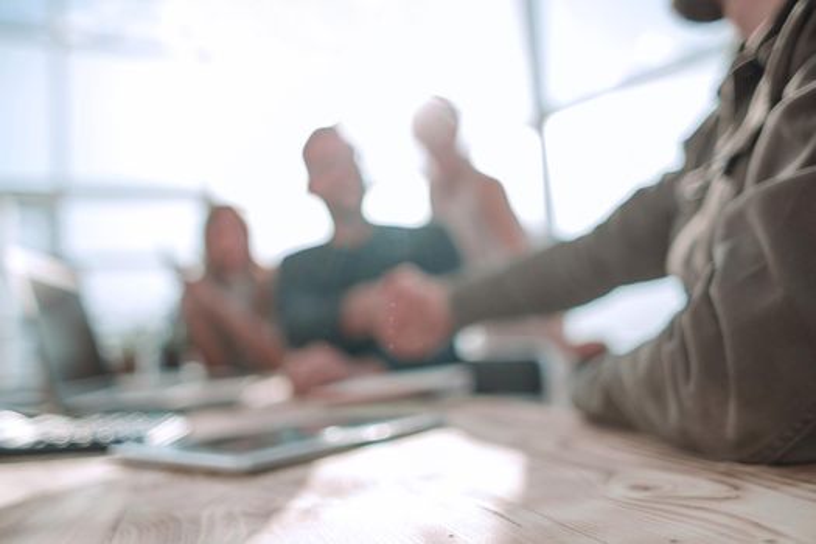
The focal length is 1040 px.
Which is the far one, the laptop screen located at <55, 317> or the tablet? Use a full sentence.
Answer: Comparing the tablet and the laptop screen located at <55, 317>, the more distant object is the laptop screen.
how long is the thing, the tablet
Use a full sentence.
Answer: Based on the photo, the length of the tablet is estimated at 10.6 inches.
